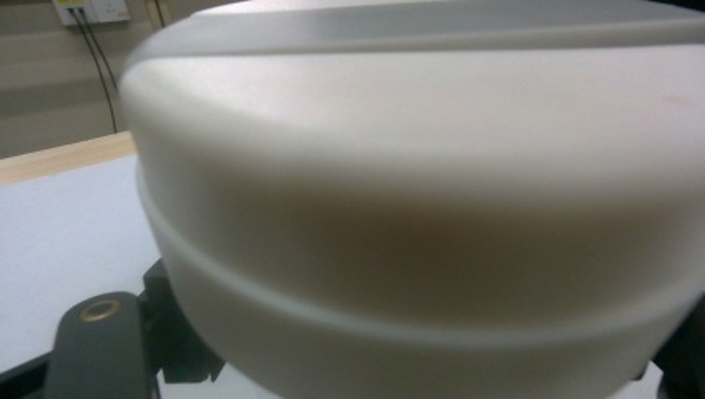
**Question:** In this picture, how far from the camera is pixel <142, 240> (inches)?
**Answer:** 8.3

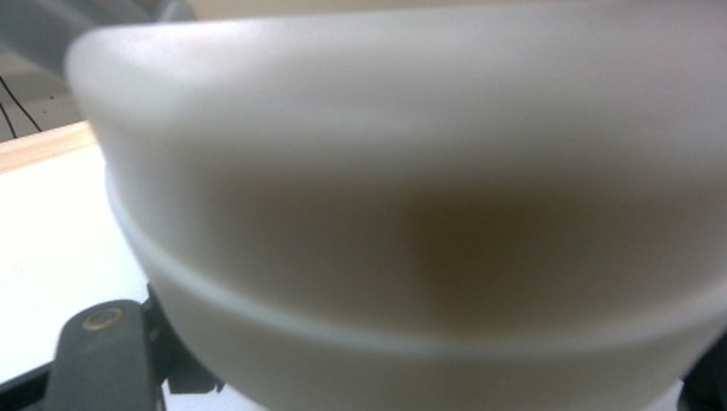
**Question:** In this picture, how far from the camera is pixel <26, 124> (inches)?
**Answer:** 40.6

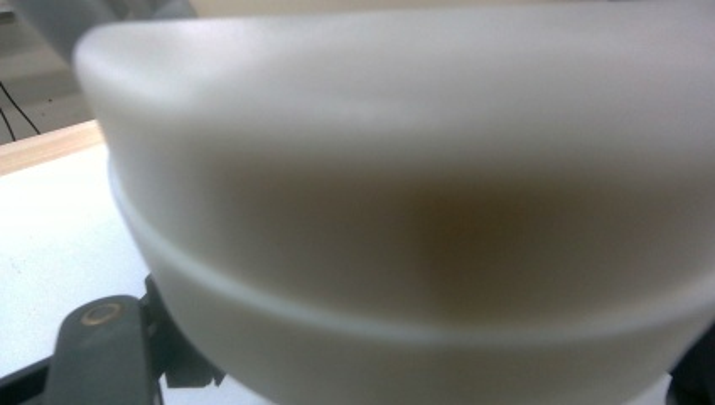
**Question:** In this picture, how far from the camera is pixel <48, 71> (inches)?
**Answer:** 40.4

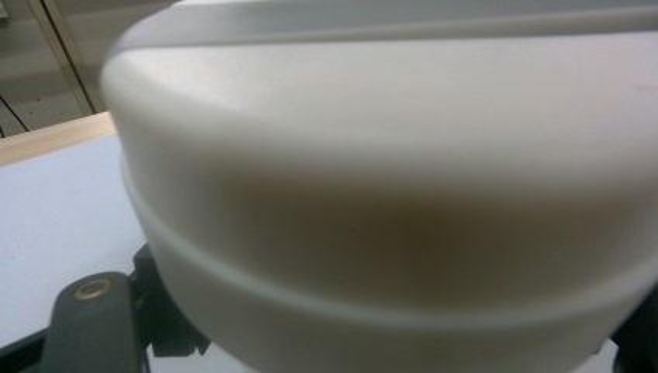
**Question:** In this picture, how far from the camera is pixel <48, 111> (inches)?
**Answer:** 42.7

